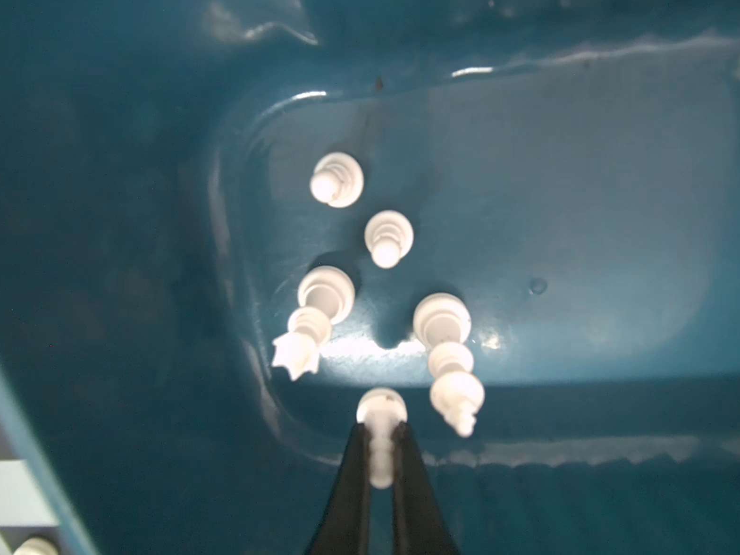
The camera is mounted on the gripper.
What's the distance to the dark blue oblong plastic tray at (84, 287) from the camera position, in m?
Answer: 0.071m
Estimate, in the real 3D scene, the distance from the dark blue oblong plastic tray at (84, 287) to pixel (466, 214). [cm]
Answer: 10.1cm
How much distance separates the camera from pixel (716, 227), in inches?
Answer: 3.8in
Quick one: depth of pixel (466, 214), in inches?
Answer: 4.0in
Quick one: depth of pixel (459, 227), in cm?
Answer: 10.4cm
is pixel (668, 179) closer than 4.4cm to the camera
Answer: no
